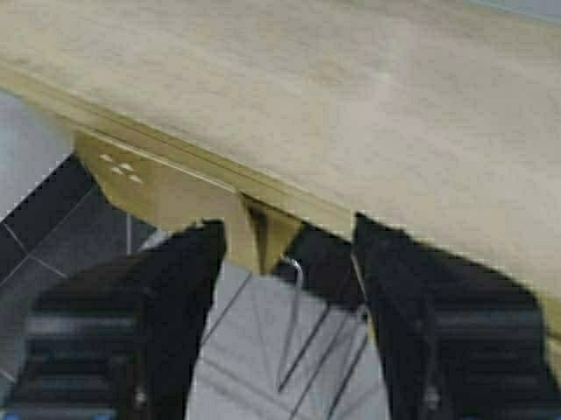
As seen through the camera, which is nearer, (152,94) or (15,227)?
(152,94)

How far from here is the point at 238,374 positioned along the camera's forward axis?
1341 mm

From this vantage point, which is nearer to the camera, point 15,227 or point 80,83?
point 80,83

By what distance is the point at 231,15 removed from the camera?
3.444 feet

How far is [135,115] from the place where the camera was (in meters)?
0.912

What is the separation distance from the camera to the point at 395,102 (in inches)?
35.04

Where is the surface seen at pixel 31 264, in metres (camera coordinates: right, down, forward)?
(-0.751, 0.186, 1.542)

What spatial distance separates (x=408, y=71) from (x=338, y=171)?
0.745ft

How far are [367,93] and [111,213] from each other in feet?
3.301

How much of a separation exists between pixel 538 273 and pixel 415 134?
0.272m

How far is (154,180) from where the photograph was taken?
2.633 ft

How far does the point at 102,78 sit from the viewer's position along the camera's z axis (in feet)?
3.187

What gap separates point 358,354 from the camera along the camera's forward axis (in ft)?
4.462

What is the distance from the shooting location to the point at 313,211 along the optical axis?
2.564 ft

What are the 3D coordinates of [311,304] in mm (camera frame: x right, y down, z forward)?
(18, 276, 1440)

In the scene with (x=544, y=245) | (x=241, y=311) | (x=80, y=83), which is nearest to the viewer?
(x=544, y=245)

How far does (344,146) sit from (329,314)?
0.691 m

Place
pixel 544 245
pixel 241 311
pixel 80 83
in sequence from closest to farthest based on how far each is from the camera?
pixel 544 245, pixel 80 83, pixel 241 311

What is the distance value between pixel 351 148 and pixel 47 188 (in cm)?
104.6

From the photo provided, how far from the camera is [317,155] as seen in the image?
832 millimetres

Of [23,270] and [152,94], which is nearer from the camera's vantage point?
[152,94]

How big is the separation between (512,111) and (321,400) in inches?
31.37

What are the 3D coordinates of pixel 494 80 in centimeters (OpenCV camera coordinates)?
(30.0, -18.6, 88.7)
